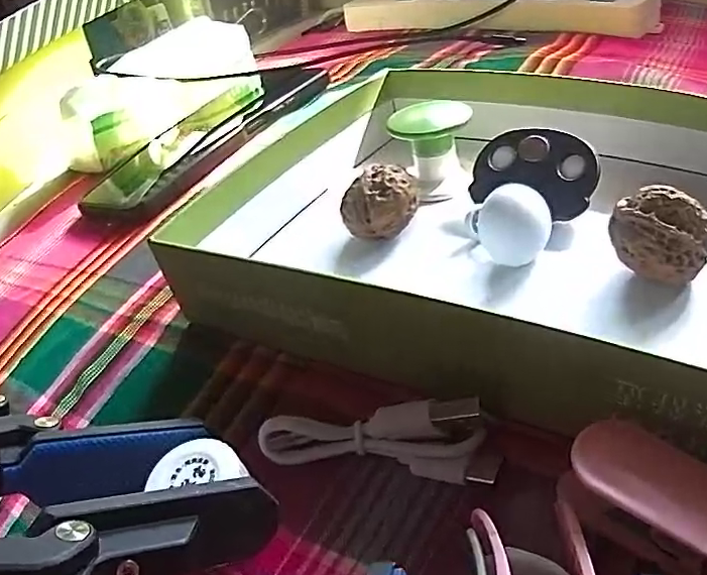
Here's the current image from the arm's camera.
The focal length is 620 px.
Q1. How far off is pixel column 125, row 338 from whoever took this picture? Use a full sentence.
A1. Seen from the camera, pixel column 125, row 338 lies at a depth of 230 millimeters.

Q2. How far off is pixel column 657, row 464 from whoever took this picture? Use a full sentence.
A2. Seen from the camera, pixel column 657, row 464 lies at a depth of 104 millimeters.

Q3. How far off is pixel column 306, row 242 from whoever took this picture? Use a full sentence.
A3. Seen from the camera, pixel column 306, row 242 lies at a depth of 238 millimeters.

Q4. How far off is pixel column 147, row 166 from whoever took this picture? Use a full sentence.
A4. Seen from the camera, pixel column 147, row 166 lies at a depth of 375 millimeters.

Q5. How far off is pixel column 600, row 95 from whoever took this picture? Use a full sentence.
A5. Seen from the camera, pixel column 600, row 95 lies at a depth of 227 millimeters.

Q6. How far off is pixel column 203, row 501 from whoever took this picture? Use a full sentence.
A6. Seen from the camera, pixel column 203, row 501 lies at a depth of 122 millimeters.

